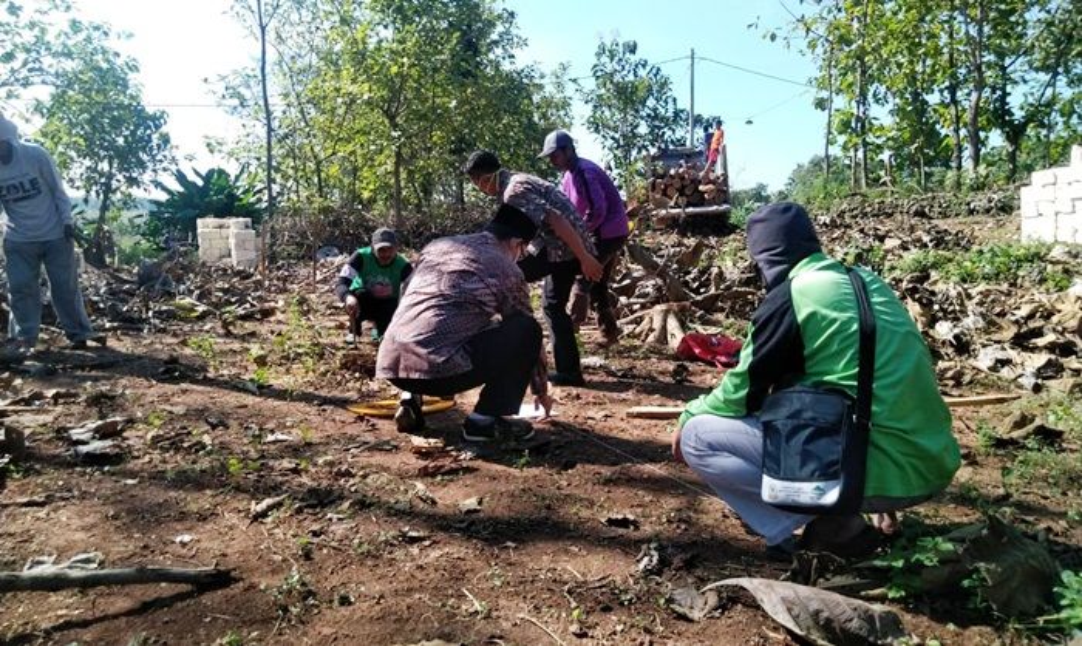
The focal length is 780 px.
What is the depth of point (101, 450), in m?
3.705
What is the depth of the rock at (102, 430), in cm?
401.2
